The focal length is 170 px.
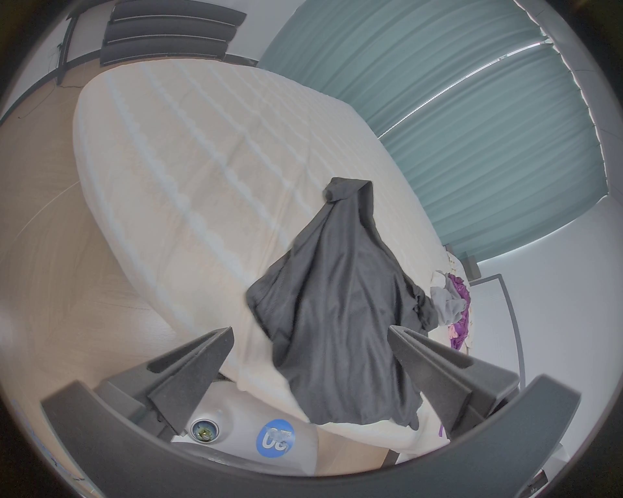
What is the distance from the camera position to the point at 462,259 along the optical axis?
148.8 cm

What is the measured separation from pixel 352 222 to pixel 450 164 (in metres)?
1.555

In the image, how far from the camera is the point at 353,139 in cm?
60.8

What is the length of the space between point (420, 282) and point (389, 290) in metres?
0.264

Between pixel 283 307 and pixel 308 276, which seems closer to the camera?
pixel 283 307

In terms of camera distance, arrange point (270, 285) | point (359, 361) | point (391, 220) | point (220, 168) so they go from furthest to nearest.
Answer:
1. point (391, 220)
2. point (359, 361)
3. point (220, 168)
4. point (270, 285)

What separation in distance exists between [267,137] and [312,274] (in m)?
0.257

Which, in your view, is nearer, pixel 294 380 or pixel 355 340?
pixel 294 380

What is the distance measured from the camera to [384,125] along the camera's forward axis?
120.4 cm

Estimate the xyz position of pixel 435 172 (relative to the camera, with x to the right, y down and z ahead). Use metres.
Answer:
(1.122, -0.683, 1.214)

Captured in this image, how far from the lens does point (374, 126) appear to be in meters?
1.248

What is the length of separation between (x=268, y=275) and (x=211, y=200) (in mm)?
109

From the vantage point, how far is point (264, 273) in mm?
186

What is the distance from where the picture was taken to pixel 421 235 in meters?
0.745

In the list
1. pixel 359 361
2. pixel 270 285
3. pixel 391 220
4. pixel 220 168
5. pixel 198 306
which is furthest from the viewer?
pixel 391 220

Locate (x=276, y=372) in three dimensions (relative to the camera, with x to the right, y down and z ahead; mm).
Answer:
(-37, 133, 154)

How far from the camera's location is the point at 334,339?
0.203 m

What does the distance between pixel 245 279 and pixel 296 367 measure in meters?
0.111

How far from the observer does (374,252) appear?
34.8 centimetres

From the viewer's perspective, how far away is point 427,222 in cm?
105.1

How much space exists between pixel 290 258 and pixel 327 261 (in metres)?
0.063

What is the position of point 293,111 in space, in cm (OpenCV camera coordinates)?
(-4.8, -37.1, 37.5)
